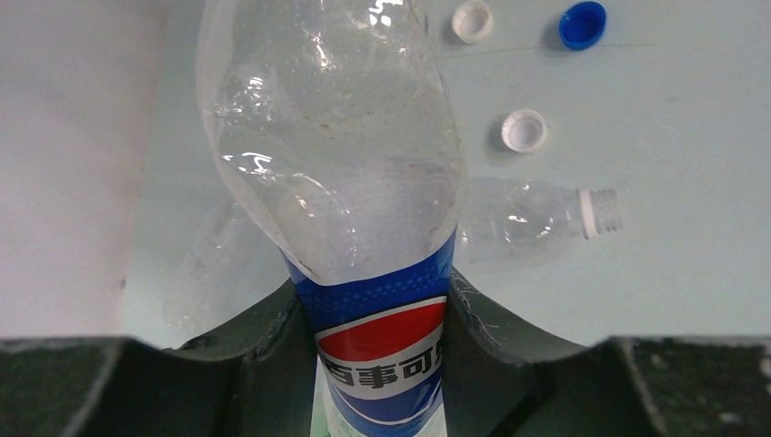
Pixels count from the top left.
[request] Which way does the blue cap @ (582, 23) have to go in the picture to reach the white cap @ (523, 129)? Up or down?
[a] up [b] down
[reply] b
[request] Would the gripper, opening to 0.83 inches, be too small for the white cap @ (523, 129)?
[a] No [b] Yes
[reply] b
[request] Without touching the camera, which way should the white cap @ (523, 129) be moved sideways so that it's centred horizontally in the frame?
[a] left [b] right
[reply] a
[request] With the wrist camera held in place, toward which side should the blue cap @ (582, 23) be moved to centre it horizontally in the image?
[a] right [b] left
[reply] b
